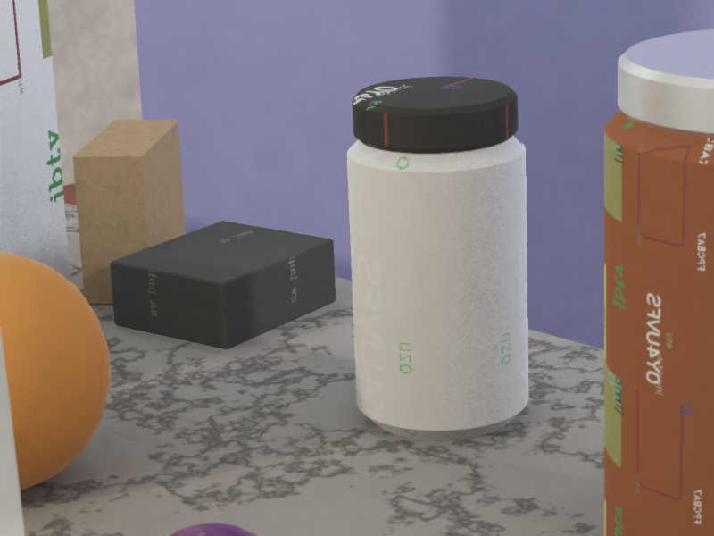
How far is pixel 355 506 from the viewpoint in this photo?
0.61m

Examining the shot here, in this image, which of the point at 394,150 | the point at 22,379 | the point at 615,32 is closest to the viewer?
the point at 22,379

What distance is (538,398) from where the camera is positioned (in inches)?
27.22

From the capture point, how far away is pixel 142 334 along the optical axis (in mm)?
777

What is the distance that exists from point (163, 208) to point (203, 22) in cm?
31.8

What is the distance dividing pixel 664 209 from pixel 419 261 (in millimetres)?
158

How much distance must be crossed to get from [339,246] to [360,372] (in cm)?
42.2

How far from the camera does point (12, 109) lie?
75.5 cm

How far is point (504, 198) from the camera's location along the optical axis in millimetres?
635

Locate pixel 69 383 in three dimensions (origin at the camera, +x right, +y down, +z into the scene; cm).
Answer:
(-8.9, 3.6, 59.9)

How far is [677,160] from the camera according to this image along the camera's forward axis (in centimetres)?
48.0

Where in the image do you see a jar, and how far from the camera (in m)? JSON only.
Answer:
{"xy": [438, 256], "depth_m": 0.632}

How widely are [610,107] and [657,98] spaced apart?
0.44m

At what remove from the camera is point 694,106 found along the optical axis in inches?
18.79

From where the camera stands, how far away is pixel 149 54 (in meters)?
1.17

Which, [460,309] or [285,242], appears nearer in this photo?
[460,309]

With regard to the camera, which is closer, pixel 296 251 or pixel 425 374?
pixel 425 374

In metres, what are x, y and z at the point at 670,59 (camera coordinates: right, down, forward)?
(0.081, -0.054, 0.501)
